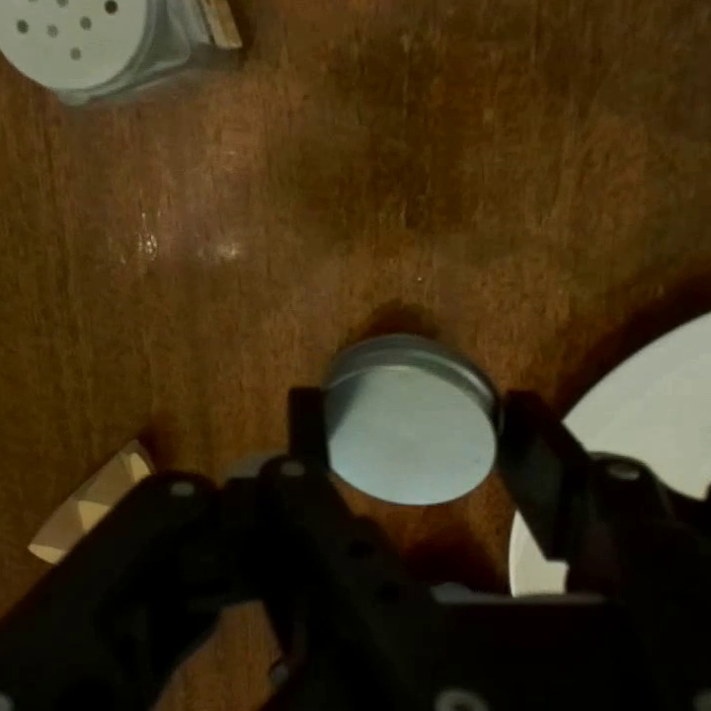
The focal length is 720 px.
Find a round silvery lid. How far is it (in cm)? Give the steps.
Pixel: (411, 434)
Edges: (409, 335), (409, 505)
Span in pixels = 505 − 335 = 170 px
Actual span ≈ 4.1 cm
Depth = focal length × actual span / span in pixels = 720 × 4.1 / 170 = 17.4 cm
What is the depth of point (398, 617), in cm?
8.3
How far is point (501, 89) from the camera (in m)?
0.260
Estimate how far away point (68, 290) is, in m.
0.305
